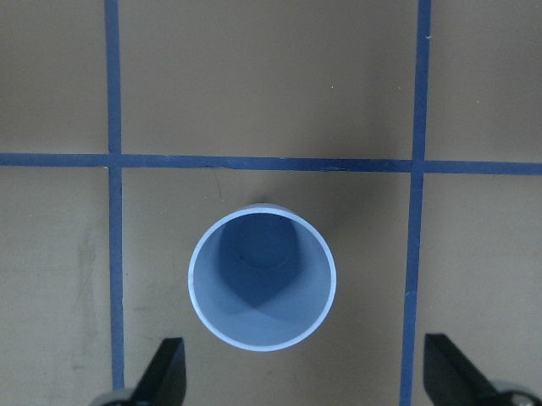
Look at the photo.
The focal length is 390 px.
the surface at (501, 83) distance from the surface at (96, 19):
31 cm.
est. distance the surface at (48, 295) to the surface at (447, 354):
30 cm.
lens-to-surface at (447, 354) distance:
13 cm.
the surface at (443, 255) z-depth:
31 cm.
